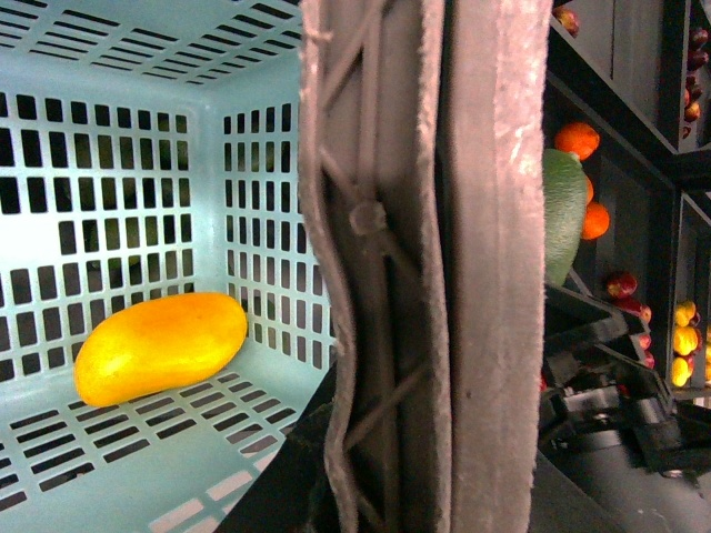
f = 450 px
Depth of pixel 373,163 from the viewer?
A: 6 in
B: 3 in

B

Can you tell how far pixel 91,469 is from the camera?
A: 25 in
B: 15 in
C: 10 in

C

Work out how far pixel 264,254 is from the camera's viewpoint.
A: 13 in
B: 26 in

A

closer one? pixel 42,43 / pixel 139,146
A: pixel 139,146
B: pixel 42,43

B

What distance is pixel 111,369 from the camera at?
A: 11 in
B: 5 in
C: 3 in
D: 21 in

A

